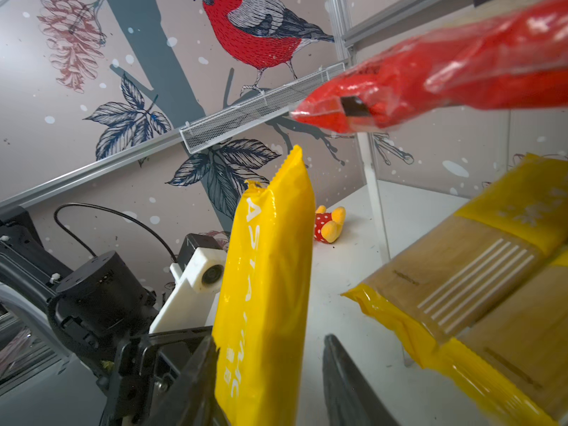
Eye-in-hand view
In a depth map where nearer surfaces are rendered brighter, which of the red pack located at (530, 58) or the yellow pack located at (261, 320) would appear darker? the yellow pack
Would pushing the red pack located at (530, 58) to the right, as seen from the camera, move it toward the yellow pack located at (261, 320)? no
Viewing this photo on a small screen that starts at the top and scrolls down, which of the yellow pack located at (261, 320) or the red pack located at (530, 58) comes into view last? the yellow pack
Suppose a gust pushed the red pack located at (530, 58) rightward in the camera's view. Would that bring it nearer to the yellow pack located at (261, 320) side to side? no
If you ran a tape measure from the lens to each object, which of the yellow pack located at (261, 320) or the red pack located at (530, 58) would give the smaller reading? the red pack
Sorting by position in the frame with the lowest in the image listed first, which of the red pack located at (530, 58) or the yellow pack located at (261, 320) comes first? the yellow pack
